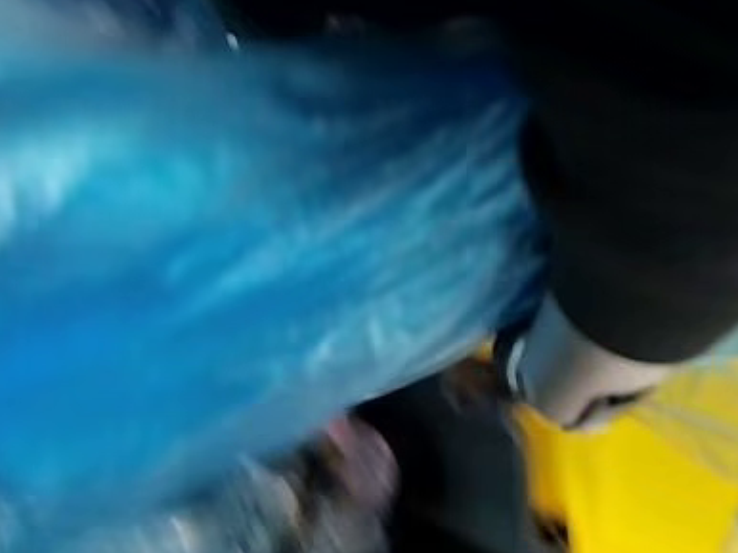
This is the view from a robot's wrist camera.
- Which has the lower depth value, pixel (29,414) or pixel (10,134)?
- pixel (10,134)
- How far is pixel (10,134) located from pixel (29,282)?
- 2.5 centimetres
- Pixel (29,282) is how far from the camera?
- 11.7 centimetres
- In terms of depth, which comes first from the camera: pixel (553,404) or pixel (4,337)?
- pixel (4,337)
